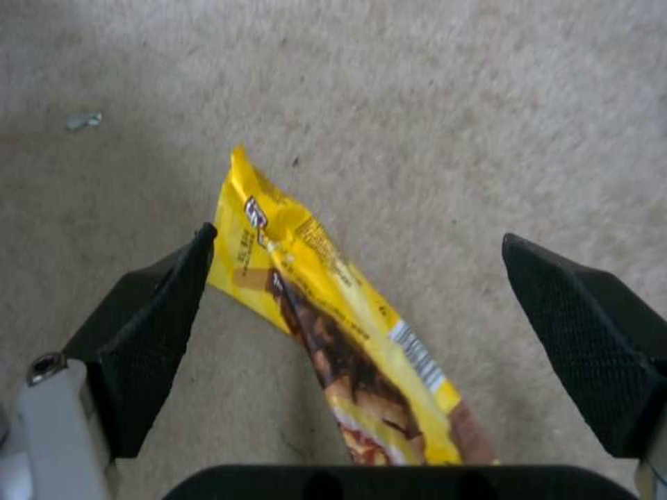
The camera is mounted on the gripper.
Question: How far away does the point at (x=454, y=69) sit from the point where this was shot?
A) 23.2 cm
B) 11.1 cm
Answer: A

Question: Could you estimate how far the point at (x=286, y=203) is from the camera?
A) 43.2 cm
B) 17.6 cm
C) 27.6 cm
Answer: B

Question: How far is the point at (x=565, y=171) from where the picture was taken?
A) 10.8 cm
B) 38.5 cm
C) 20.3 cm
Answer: C

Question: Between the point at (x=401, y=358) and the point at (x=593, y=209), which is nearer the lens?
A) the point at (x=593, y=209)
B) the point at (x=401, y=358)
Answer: B

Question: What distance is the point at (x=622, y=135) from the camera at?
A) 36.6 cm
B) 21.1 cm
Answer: B

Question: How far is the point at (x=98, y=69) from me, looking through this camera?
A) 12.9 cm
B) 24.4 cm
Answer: B

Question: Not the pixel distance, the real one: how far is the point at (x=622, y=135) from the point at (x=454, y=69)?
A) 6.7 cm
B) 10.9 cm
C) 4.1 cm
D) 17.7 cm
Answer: B

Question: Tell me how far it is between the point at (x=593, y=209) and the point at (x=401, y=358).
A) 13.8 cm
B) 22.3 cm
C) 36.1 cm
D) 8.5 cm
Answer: A

